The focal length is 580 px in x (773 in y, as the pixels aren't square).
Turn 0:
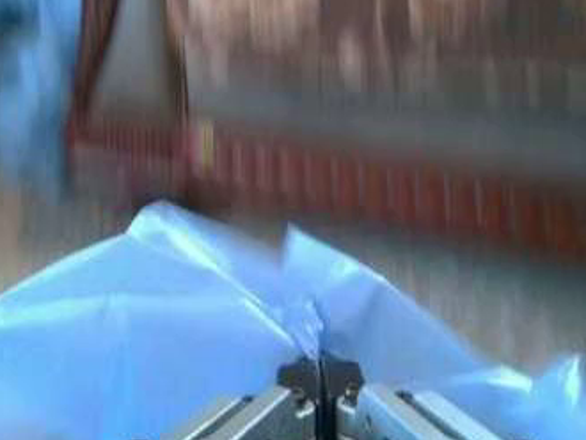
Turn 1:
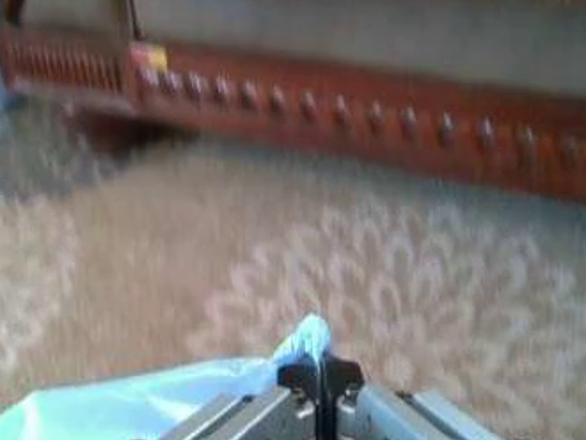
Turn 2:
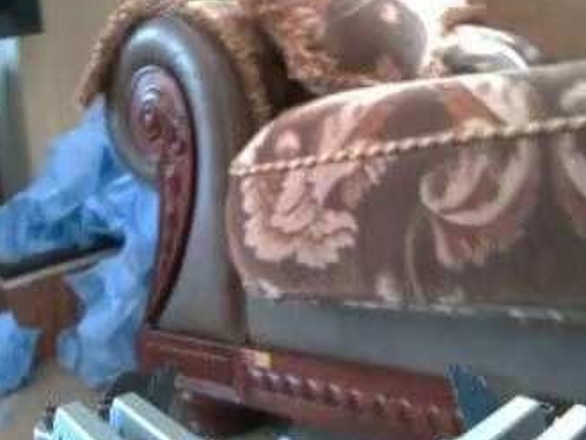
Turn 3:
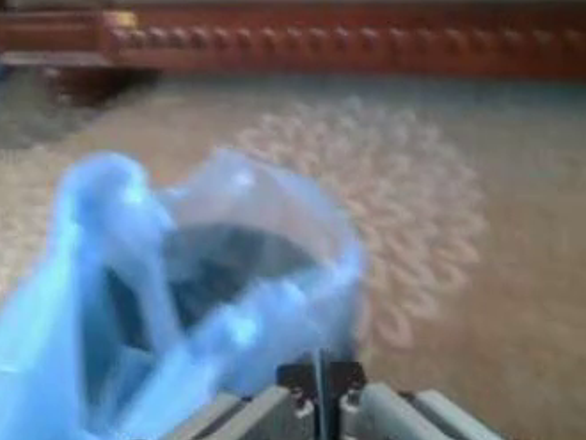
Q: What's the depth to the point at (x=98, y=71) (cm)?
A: ~110.8 centimetres.
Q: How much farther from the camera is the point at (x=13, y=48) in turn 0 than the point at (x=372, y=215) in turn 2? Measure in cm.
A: 48.2 centimetres.
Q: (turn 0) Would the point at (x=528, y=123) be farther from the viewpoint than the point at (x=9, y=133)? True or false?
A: False.
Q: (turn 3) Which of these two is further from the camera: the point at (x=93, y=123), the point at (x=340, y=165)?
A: The point at (x=93, y=123).
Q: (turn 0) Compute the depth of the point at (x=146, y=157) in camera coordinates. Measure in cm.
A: ~94.1 centimetres.
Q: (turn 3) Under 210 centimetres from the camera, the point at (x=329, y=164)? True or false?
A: True.
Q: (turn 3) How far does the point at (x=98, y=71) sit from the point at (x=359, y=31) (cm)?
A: ~54.6 centimetres.
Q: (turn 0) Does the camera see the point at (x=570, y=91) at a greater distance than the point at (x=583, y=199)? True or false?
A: False.
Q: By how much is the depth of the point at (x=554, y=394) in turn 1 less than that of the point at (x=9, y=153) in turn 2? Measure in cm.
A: 173.4 centimetres.
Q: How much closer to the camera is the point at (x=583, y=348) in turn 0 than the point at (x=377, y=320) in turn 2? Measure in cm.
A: 11.2 centimetres.
